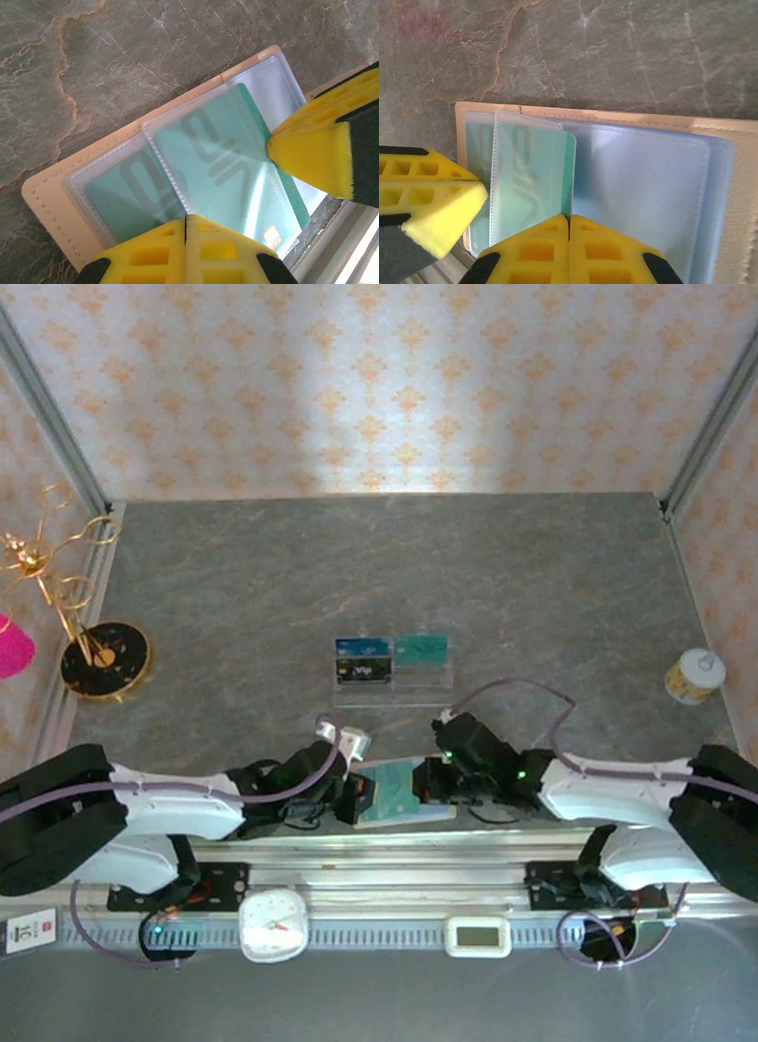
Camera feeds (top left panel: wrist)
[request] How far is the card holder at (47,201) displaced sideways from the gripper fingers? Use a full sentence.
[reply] The left/right gap between the gripper fingers and the card holder at (47,201) measures 5 cm left.
